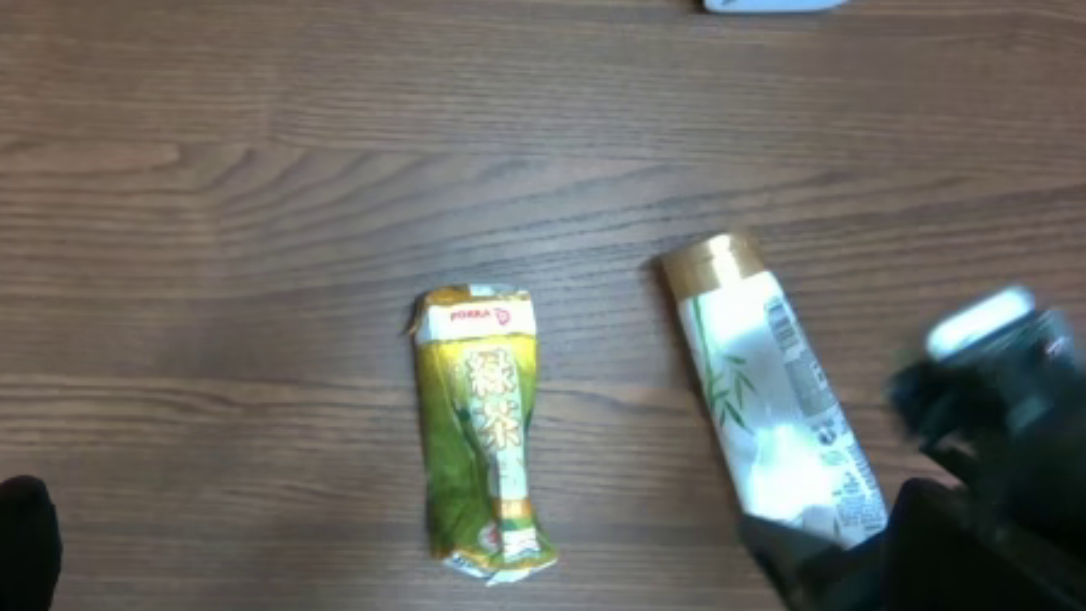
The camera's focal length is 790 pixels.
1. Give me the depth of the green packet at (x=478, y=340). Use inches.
about 14.6 in
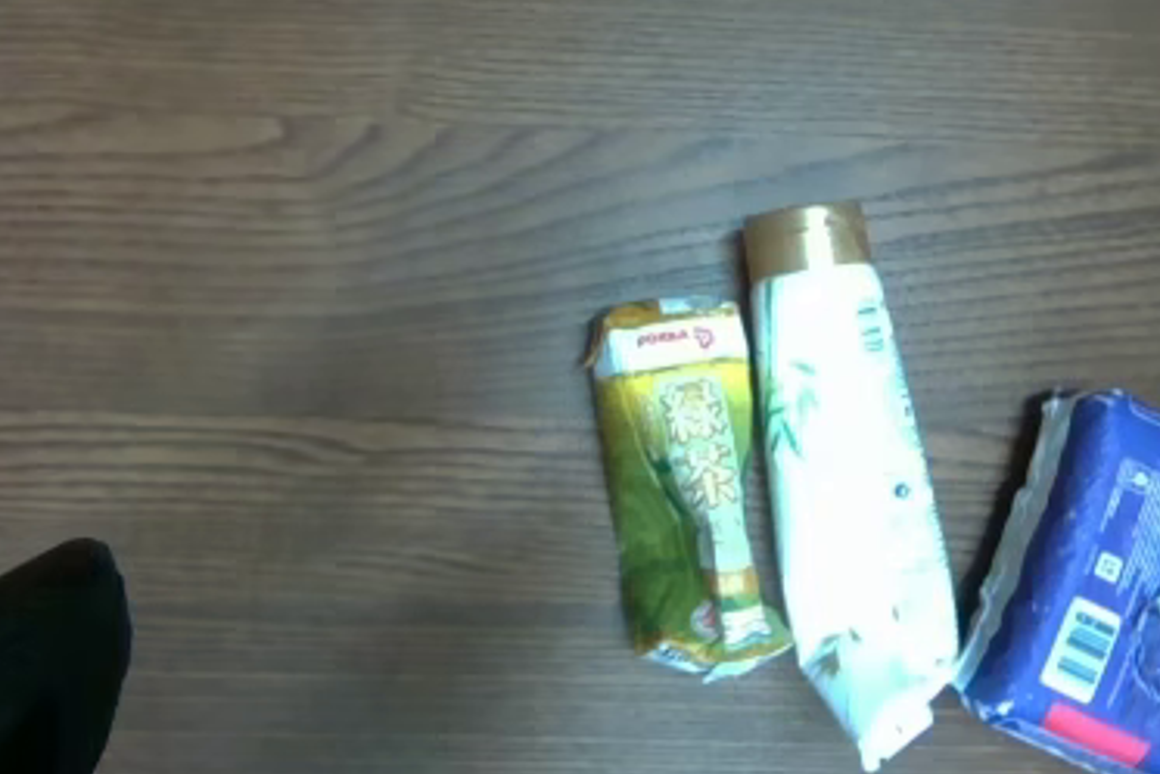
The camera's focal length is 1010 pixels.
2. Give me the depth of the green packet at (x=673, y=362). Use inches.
about 14.6 in
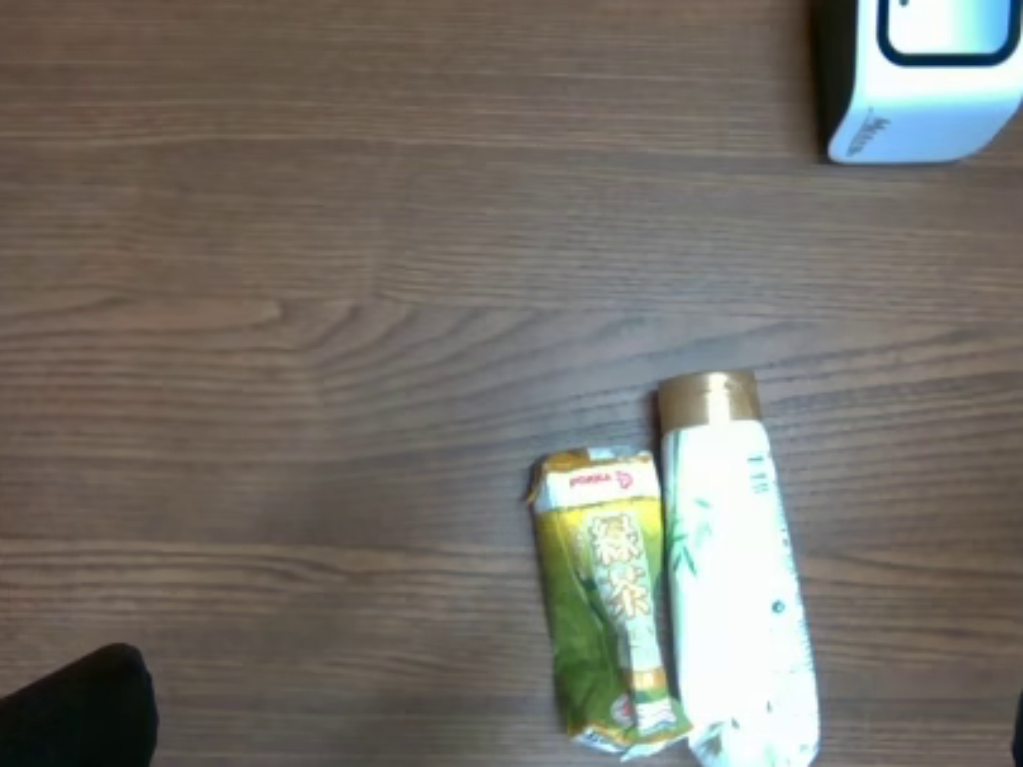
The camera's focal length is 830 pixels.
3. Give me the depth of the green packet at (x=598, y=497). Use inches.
about 14.7 in
